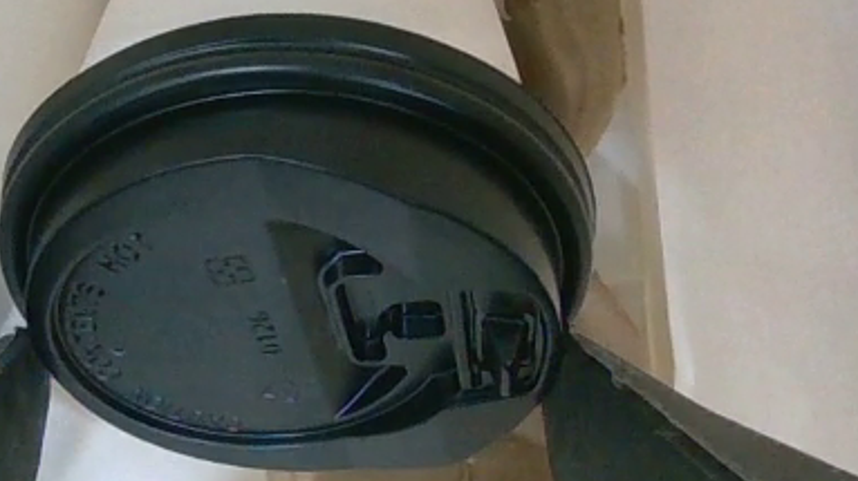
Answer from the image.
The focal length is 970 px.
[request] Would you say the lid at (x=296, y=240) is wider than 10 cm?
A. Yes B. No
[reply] B
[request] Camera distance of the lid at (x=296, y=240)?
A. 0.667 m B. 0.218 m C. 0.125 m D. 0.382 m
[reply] C
